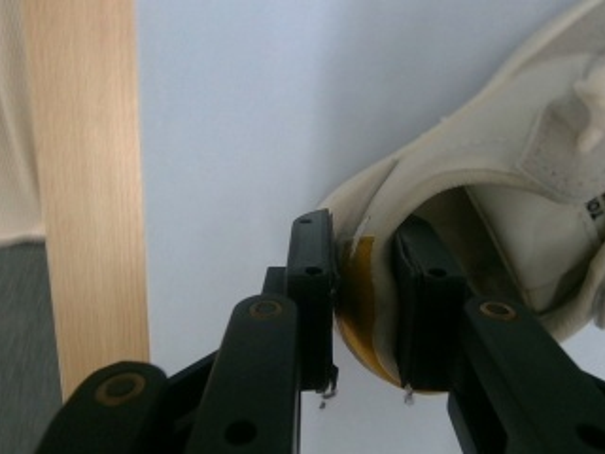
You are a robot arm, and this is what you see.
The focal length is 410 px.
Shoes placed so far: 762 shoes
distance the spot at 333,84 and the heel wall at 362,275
Roughly 3.1 inches.
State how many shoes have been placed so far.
762 shoes
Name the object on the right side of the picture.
a beige shoe
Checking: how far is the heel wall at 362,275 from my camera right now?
Roughly 3.5 inches.
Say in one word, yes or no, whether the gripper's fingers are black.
Yes
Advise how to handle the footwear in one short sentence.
Grip it firmly by the back of the collar and lift it gently without crushing it.
